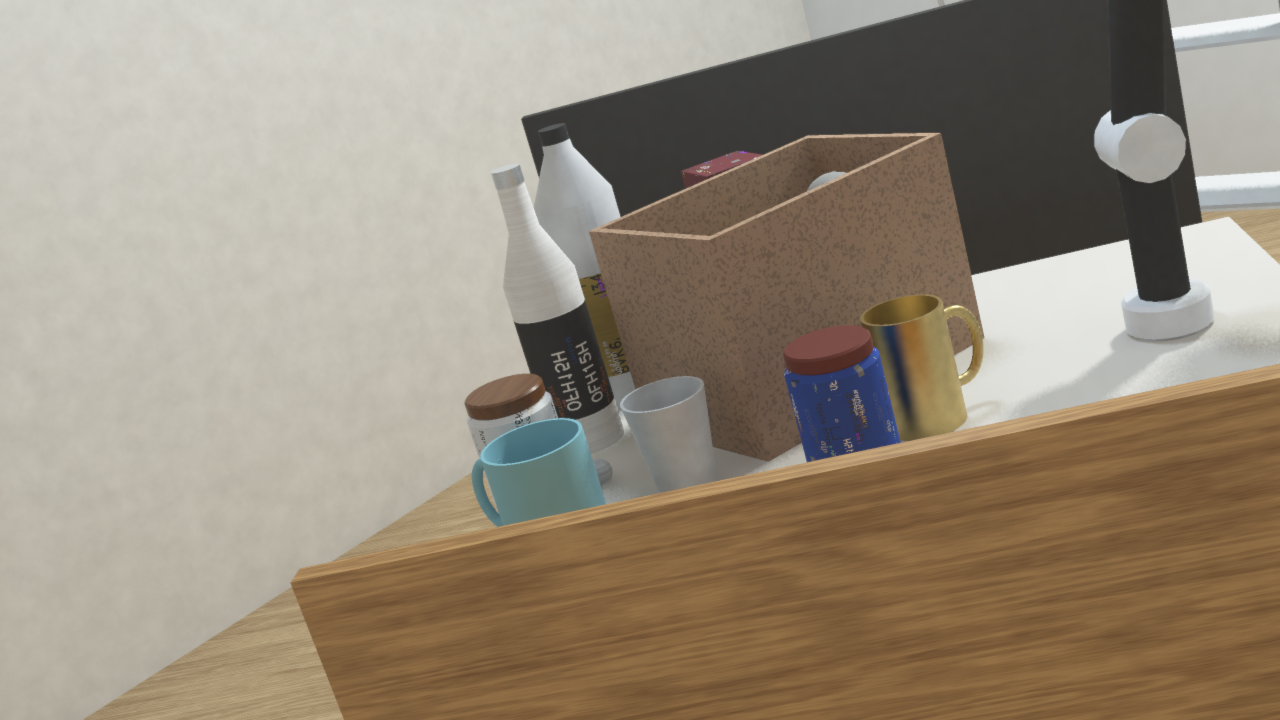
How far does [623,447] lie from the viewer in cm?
151.1

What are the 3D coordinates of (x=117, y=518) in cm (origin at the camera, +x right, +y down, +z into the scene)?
(-123.5, 37.5, 349.0)

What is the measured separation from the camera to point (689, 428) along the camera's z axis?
4.342 ft

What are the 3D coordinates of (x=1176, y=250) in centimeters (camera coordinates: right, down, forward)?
(49.8, -10.2, 137.1)

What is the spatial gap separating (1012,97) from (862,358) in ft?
2.493

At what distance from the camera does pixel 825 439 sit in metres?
1.234

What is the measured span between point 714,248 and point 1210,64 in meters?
3.620

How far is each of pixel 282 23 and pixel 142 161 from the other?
1.777ft

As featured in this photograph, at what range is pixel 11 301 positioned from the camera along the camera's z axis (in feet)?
10.823

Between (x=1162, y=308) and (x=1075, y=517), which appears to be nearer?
(x=1075, y=517)

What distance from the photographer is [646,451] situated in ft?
4.397

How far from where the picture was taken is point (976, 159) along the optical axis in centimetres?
187.5

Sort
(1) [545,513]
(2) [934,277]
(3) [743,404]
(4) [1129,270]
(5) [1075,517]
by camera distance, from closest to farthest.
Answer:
(5) [1075,517], (1) [545,513], (3) [743,404], (2) [934,277], (4) [1129,270]

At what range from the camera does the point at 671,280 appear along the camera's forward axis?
138.5 cm

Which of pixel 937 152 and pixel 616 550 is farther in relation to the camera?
pixel 937 152

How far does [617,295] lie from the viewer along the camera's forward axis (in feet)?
4.847

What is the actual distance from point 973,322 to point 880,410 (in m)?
0.173

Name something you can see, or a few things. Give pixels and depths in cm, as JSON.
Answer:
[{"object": "cup", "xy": [672, 431], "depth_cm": 131.9}, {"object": "mug", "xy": [922, 362], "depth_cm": 130.2}]
